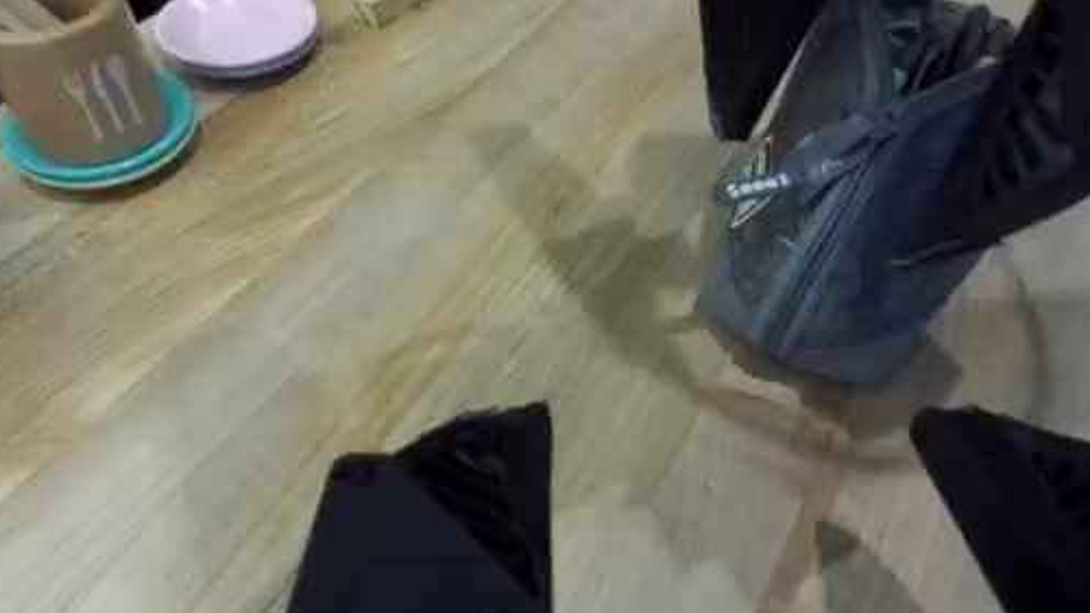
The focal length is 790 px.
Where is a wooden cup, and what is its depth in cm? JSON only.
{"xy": [73, 75], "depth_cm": 30.7}
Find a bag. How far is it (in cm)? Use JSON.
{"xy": [809, 291], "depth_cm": 26.5}
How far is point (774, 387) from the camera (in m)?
0.299
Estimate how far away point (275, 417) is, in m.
0.283
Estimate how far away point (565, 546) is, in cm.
25.9
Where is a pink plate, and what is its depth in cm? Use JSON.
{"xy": [238, 20], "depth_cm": 40.9}
